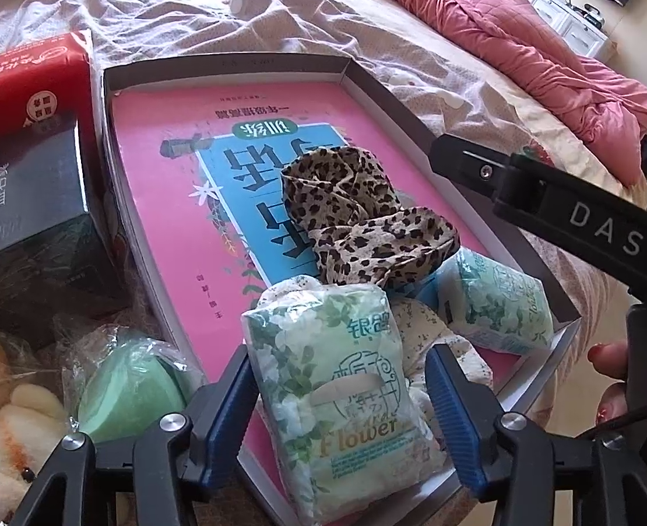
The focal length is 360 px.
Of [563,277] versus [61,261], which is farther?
[563,277]

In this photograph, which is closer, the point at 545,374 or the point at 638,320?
the point at 638,320

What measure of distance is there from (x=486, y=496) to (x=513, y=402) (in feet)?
0.403

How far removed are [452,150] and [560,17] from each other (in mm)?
2166

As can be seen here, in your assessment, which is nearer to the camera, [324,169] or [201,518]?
[201,518]

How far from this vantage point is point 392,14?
0.618 m

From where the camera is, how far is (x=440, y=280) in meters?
0.197

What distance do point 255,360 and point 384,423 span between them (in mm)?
44

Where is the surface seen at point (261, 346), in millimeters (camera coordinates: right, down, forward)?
(-18, 24, 100)

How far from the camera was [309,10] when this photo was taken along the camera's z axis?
42.8 cm

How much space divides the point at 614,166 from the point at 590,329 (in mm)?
517

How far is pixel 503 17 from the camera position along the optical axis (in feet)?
1.993

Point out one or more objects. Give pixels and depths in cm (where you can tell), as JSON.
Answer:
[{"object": "white lacy cloth", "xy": [425, 329], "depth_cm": 15.9}, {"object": "shallow dark-rimmed box tray", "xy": [379, 97], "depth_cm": 28.7}, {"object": "plush toy", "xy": [18, 434]}]

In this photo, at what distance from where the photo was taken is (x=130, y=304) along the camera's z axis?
0.150 m

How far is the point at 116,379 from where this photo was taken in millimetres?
93

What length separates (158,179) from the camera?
18.5 cm

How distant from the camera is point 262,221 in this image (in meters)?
0.193

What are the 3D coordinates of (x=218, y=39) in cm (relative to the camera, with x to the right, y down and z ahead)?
(-9.9, -20.3, 27.1)
